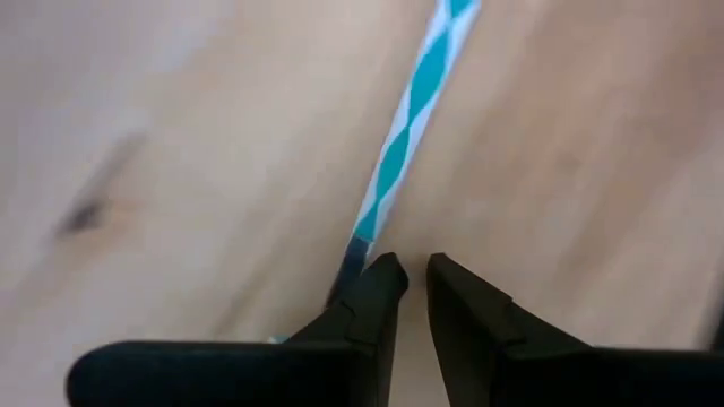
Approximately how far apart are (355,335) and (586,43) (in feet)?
0.39

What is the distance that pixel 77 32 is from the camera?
0.10 meters

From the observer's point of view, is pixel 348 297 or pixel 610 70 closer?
pixel 348 297

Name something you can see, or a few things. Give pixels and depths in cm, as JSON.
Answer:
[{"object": "teal-and-white striped stick", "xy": [403, 147], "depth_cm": 10.7}]

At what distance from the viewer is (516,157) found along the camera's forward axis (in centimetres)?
10.9

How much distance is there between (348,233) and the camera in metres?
0.10

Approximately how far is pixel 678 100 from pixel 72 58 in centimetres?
18.4

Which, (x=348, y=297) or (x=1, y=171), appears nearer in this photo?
(x=348, y=297)

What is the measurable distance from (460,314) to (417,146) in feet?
0.17

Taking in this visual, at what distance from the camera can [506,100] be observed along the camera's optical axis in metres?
0.11

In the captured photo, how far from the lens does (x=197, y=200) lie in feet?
0.33

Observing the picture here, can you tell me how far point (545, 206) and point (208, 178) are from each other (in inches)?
3.85

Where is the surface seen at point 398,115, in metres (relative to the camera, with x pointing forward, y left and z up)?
(0.108, -0.010, 0.027)

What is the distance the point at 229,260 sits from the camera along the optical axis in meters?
0.10

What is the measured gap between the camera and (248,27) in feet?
0.35

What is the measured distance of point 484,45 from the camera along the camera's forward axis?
4.47 inches

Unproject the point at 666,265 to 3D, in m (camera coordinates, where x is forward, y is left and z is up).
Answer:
(0.109, -0.091, -0.017)
